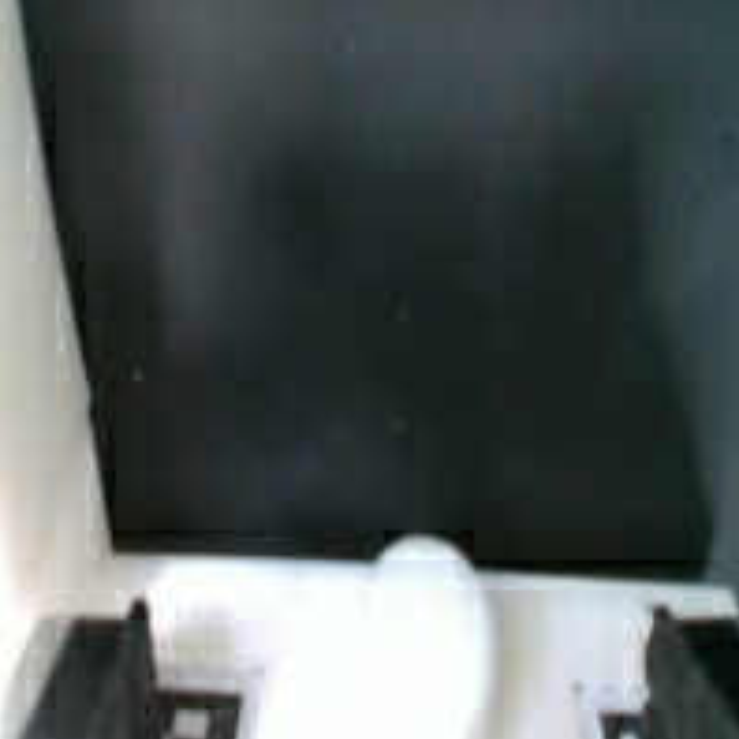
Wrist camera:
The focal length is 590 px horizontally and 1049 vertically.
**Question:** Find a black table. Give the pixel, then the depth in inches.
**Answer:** (x=386, y=270), 3.6in

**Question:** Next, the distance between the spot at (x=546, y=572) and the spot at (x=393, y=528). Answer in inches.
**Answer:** 1.1in

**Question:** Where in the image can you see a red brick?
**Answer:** I can't tell, because I don't see any red brick.

